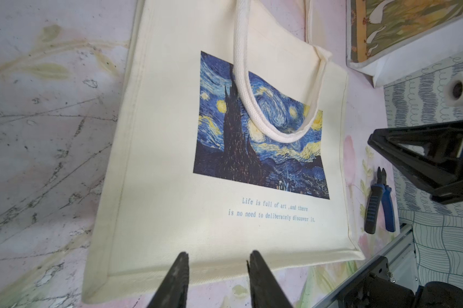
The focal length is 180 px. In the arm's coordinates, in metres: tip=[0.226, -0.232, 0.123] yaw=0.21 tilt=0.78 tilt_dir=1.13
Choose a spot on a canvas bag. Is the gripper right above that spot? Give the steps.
Canvas bag: at (196, 199)
Where the gripper would land: (164, 222)
Gap right in the image ~ 0.023 m
Gap up in the image ~ 0.024 m
Image right, in the arm's axes = (cos(yaw), sin(yaw)) = (cos(0.21), sin(0.21)) = (0.978, 0.208)
Image up, in the arm's axes = (-sin(yaw), cos(yaw)) = (-0.208, 0.978)
Move = gap right * image right + gap up * image up = 0.023 * (0.978, 0.208) + 0.024 * (-0.208, 0.978) = (0.018, 0.028) m
Target = tip + move = (0.226, -0.232) + (0.018, 0.028) = (0.244, -0.204) m
Distance to move = sqrt(0.018**2 + 0.028**2) = 0.033 m
Lined up (within 0.02 m)? 0.033 >= 0.02, so no
